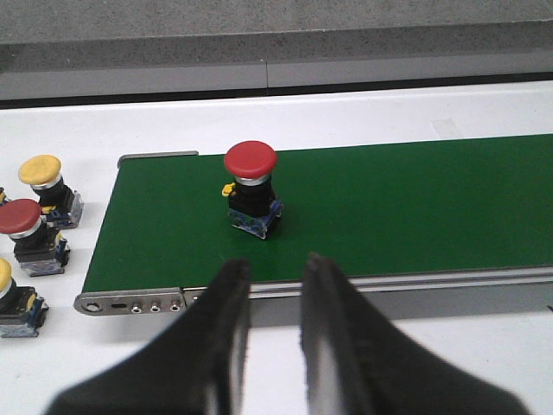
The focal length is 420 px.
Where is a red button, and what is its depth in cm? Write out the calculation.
Location: (252, 159)
Endpoints: (224, 159), (276, 159)
Size in pixels = 276 - 224 = 52 px
True size ≈ 3.9 cm
Distance = focal length · true size / size in pixels = 420 · 3.9 / 52 = 31.5 cm
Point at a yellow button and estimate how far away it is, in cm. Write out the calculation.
Location: (39, 170)
Endpoints: (19, 169), (60, 169)
Size in pixels = 60 - 19 = 41 px
True size ≈ 3.7 cm
Distance = focal length · true size / size in pixels = 420 · 3.7 / 41 = 37.9 cm
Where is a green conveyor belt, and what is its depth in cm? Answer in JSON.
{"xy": [429, 207], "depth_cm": 36.5}
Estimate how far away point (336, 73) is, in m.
0.590
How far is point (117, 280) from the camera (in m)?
0.326
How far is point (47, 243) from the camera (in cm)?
38.9
